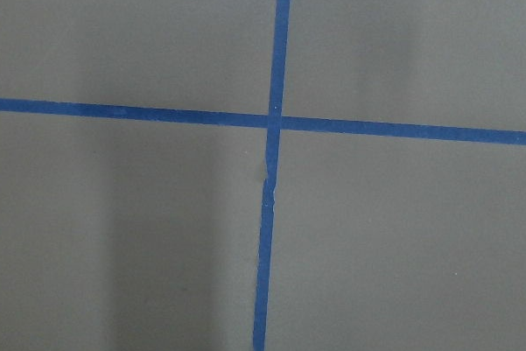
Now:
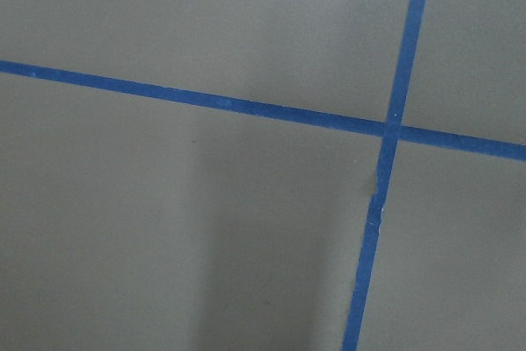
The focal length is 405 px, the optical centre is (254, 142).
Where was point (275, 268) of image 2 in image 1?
[187, 257]
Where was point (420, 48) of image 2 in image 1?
[290, 46]
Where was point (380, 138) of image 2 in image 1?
[265, 129]
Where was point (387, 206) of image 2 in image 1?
[277, 188]
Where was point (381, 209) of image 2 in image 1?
[273, 191]
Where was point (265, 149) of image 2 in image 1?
[164, 151]
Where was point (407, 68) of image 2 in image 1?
[281, 65]
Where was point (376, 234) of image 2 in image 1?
[271, 213]
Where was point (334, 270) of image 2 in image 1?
[240, 251]
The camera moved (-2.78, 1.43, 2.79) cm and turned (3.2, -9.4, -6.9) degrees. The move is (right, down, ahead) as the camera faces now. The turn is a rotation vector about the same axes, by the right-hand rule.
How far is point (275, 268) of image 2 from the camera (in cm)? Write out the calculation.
Match in image 1: (187, 257)
Lens distortion: small
Without the rotation = (187, 257) rotated by (-3.2, 9.4, 6.9) degrees = (239, 275)
Parallax in x = 239 - 275 = -36 px
Pixels from centre = 239 - 254 = -15 px
Depth = (focal length * move right - pixels from centre * move ahead) / parallax = (405 * (-2.78) - (-15) * 2.79) / (-36) = (-1125.9 - (-41.85)) / (-36) = -1084.05 / (-36) = 30.1 cm
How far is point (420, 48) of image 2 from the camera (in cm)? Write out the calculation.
Match in image 1: (290, 46)
Lens distortion: small
Without the rotation = (290, 46) rotated by (-3.2, 9.4, 6.9) degrees = (368, 76)
Parallax in x = 368 - 420 = -52 px
Pixels from centre = 368 - 254 = 114 px
Depth = (focal length * move right - pixels from centre * move ahead) / parallax = (405 * (-2.78) - 114 * 2.79) / (-52) = (-1125.9 - 318.06) / (-52) = -1443.96 / (-52) = 27.8 cm
